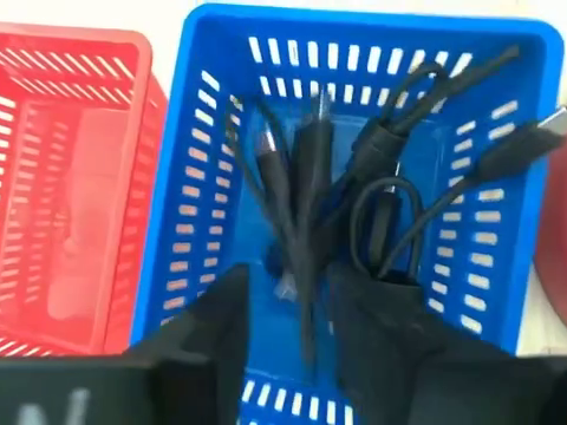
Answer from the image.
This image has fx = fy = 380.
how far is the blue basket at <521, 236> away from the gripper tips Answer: That's about 65 millimeters.
